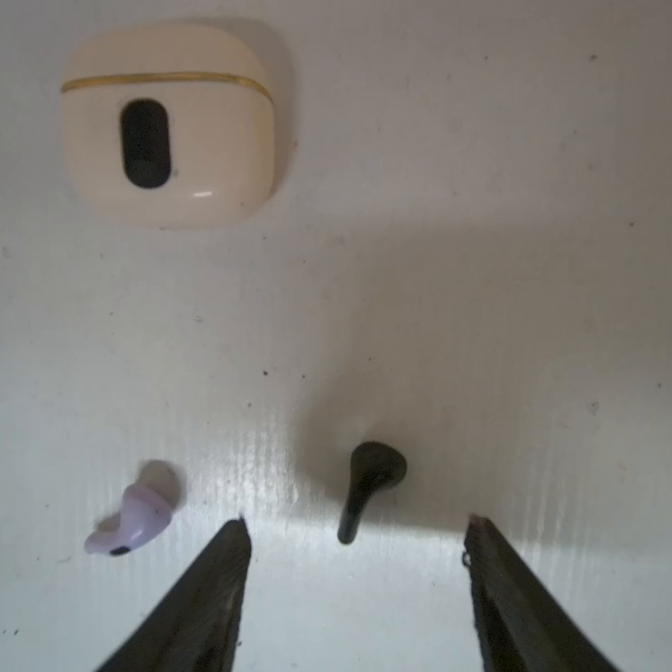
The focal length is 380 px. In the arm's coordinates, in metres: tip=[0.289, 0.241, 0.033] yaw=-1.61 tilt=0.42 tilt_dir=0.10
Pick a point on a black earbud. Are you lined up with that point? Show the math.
Black earbud: at (367, 483)
Spot straight below the gripper: (356, 503)
Gap right in the image ≈ 0.003 m
Gap up in the image ≈ 0.007 m
Image right, in the arm's axes = (cos(yaw), sin(yaw)) = (cos(-1.61), sin(-1.61)) = (-0.039, -0.999)
Image up, in the arm's axes = (-sin(yaw), cos(yaw)) = (0.999, -0.039)
Move = gap right * image right + gap up * image up = 0.003 * (-0.039, -0.999) + 0.007 * (0.999, -0.039) = (0.007, -0.003) m
Target = tip + move = (0.289, 0.241) + (0.007, -0.003) = (0.296, 0.238) m
Distance to move = sqrt(0.007^2 + (-0.003)^2) = 0.008 m
Lined up (within 0.02 m)? 0.008 < 0.02, so yes
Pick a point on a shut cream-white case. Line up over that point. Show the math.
Shut cream-white case: at (166, 124)
Spot straight below the gripper: (356, 503)
Gap right in the image ≈ -0.044 m
Gap up in the image ≈ 0.095 m
Image right, in the arm's axes = (cos(yaw), sin(yaw)) = (cos(-1.61), sin(-1.61)) = (-0.039, -0.999)
Image up, in the arm's axes = (-sin(yaw), cos(yaw)) = (0.999, -0.039)
Move = gap right * image right + gap up * image up = -0.044 * (-0.039, -0.999) + 0.095 * (0.999, -0.039) = (0.097, 0.040) m
Target = tip + move = (0.289, 0.241) + (0.097, 0.040) = (0.386, 0.281) m
Distance to move = sqrt(0.097^2 + 0.040^2) = 0.105 m
Lined up already (within 0.02 m)? 0.105 >= 0.02, so no
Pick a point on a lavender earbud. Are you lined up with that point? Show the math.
Lavender earbud: at (135, 511)
Spot straight below the gripper: (356, 503)
Gap right in the image ≈ -0.065 m
Gap up in the image ≈ -0.001 m
Image right, in the arm's axes = (cos(yaw), sin(yaw)) = (cos(-1.61), sin(-1.61)) = (-0.039, -0.999)
Image up, in the arm's axes = (-sin(yaw), cos(yaw)) = (0.999, -0.039)
Move = gap right * image right + gap up * image up = -0.065 * (-0.039, -0.999) + (-0.001) * (0.999, -0.039) = (0.002, 0.065) m
Target = tip + move = (0.289, 0.241) + (0.002, 0.065) = (0.291, 0.306) m
Distance to move = sqrt(0.002^2 + 0.065^2) = 0.065 m
Lined up (within 0.02 m)? 0.065 >= 0.02, so no
